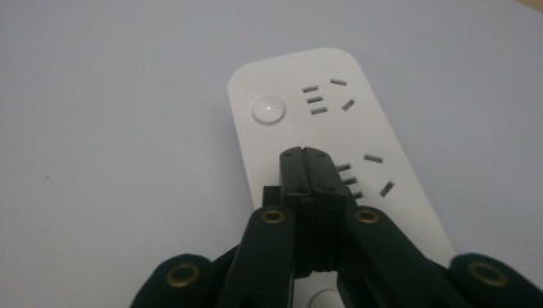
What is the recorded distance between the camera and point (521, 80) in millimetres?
180

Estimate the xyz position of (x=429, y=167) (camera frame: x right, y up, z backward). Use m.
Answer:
(0.090, -0.008, -0.156)

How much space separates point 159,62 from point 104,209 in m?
0.104

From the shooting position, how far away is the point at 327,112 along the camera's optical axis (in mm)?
133

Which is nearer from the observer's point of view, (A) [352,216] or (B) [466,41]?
(A) [352,216]

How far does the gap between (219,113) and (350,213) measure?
12.2 cm

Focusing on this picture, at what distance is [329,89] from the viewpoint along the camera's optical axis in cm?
13.8

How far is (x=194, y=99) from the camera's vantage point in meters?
0.178

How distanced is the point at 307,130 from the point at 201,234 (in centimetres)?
7.5

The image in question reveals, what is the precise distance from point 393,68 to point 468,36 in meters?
0.065

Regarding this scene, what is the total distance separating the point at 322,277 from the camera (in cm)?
8.4

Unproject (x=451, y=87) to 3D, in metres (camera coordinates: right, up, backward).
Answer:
(0.117, 0.043, -0.179)

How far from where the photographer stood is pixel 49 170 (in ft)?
0.517

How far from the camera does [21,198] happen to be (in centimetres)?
15.0

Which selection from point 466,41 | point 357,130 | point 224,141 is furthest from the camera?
point 466,41

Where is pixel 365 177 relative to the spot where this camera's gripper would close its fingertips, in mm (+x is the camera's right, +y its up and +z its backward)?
(32, -4, -8)

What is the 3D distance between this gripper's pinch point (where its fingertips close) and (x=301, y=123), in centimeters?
2.8

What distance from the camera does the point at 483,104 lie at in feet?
0.568

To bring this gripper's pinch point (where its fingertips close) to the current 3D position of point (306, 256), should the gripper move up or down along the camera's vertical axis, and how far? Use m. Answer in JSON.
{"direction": "down", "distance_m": 0.022}

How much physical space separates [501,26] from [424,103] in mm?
97

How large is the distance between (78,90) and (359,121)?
178mm

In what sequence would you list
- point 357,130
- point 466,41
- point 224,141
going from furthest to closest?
point 466,41 > point 224,141 > point 357,130

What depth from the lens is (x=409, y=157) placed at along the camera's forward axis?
15.9 cm

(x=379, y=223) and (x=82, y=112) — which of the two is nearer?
(x=379, y=223)

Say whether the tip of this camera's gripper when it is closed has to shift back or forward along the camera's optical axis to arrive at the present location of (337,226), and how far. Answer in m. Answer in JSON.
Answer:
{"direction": "back", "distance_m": 0.038}

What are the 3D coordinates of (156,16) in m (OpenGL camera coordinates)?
(-0.087, 0.105, -0.212)
